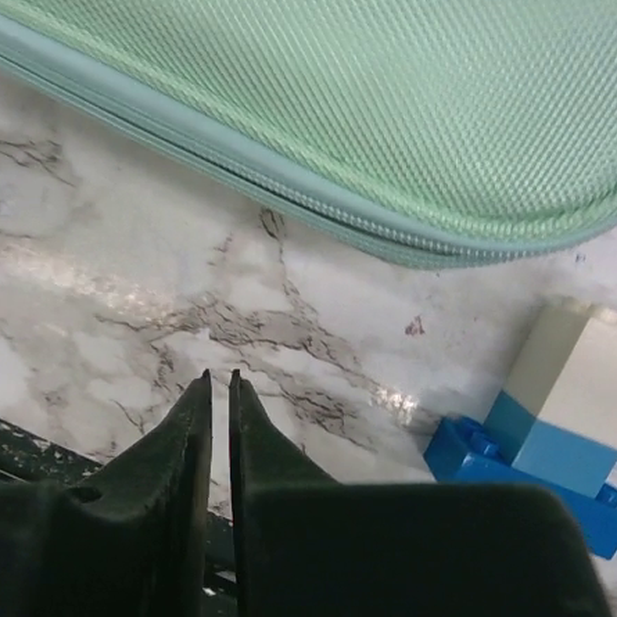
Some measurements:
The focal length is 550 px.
how far is the small blue-and-white box located at [573, 422] off the gripper centerline, left or right?
4.6in to the right.
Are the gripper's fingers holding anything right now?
No, nothing is between them.
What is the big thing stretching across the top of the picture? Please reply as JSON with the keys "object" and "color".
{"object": "zippered fabric case", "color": "mint green"}
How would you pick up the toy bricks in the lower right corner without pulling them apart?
Grip the bottom blue brick by its sides and lift gently so the stack stays together.
